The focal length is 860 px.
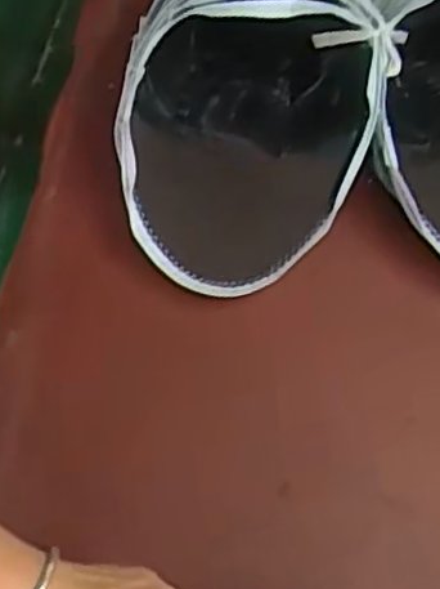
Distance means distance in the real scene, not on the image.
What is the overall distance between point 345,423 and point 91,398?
0.185 m

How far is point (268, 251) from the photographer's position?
0.689 m

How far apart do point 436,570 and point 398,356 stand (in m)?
0.161

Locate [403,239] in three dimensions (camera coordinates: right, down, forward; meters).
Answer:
(0.150, -0.045, 0.708)

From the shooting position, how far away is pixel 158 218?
689 mm

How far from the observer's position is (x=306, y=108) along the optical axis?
2.411ft

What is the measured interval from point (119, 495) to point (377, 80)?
0.377m

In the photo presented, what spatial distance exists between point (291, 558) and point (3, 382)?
251mm

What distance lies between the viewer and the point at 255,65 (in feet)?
2.446

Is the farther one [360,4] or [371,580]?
[360,4]

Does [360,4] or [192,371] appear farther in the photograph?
[360,4]

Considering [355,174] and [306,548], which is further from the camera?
[355,174]

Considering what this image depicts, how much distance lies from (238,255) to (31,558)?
33.8 centimetres

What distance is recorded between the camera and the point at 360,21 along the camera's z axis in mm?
682

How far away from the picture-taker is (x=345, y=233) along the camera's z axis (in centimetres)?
69.0

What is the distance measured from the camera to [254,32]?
0.733m

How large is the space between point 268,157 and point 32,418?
277 mm

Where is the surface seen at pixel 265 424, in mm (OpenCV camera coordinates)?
(32, 92, 605)

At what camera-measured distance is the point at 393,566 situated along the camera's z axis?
2.071ft

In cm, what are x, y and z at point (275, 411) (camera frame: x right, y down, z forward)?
(4.0, 8.3, 60.8)

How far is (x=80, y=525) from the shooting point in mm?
591
